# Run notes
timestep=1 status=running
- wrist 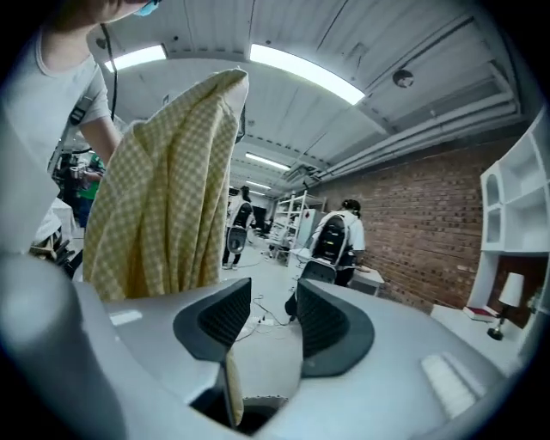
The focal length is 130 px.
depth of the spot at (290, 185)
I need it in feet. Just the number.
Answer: 15.9
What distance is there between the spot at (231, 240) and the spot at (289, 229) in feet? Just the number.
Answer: 7.3
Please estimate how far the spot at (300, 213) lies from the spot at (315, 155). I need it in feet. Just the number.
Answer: 4.9
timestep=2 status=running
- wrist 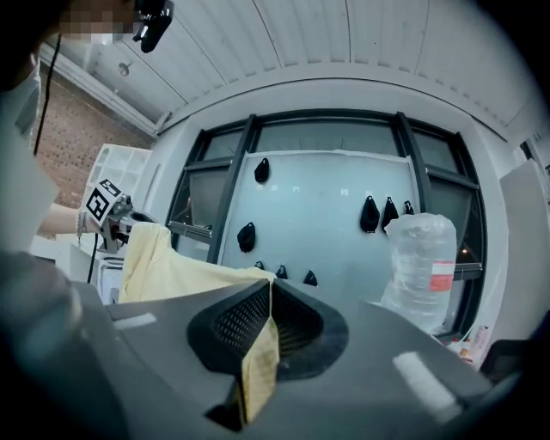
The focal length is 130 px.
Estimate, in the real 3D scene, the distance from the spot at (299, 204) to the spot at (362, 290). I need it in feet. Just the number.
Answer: 2.6
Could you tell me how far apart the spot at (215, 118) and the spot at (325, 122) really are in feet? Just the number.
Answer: 4.7
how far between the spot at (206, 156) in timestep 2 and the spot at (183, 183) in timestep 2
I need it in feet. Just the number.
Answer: 1.8
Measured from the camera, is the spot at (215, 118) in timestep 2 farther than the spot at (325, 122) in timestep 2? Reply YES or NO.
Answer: YES
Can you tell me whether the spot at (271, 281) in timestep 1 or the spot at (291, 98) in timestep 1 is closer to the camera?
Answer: spot at (291, 98) in timestep 1
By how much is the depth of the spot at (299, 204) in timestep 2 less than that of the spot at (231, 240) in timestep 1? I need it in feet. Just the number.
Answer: 3.0
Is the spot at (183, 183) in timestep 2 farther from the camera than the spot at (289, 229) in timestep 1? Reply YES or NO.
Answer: NO
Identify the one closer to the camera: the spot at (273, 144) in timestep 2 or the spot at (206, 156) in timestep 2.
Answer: spot at (273, 144) in timestep 2
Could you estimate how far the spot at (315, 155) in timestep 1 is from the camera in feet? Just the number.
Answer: 9.9
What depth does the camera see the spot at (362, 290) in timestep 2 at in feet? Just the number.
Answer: 2.4
